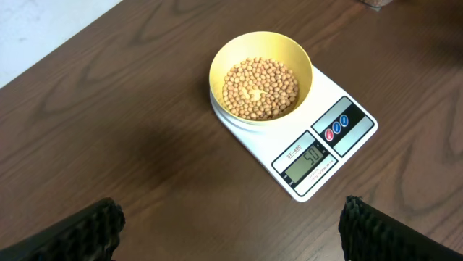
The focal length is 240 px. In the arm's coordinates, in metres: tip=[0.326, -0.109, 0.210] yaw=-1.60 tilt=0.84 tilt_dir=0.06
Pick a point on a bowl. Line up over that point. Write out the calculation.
Bowl: at (216, 72)
Going straight down, the gripper lands at: (249, 222)
Offset right in the image ≈ -0.036 m
Offset up in the image ≈ 0.176 m
Image right, in the arm's axes = (cos(yaw), sin(yaw)) = (cos(-1.60), sin(-1.60)) = (-0.029, -1.000)
Image up, in the arm's axes = (-sin(yaw), cos(yaw)) = (1.000, -0.029)
Move = offset right × image right + offset up × image up = -0.036 × (-0.029, -1.000) + 0.176 × (1.000, -0.029) = (0.177, 0.031) m
New position = tip + move = (0.326, -0.109) + (0.177, 0.031) = (0.503, -0.078) m
Distance to move = √(0.177² + 0.031²) = 0.180 m
Lined up before the move (within 0.02 m)? 0.180 ≥ 0.02, so no
